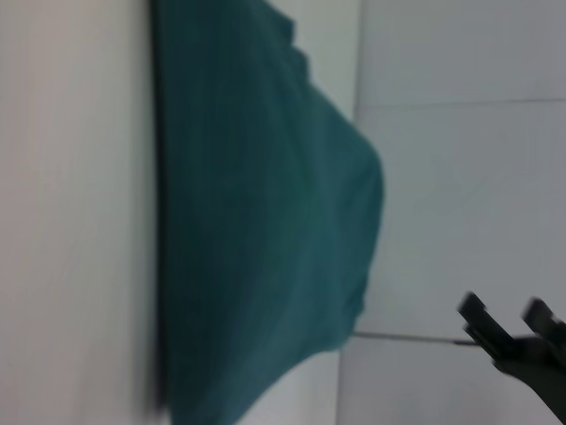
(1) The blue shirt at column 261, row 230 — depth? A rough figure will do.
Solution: Around 25 cm.
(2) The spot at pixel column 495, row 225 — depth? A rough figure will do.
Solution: Around 83 cm.
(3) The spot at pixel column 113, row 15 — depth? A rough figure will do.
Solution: Around 22 cm.
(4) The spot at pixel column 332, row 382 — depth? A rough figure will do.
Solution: Around 76 cm.
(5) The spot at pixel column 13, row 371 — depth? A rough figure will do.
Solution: Around 17 cm.
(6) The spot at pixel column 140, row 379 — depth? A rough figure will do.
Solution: Around 25 cm.
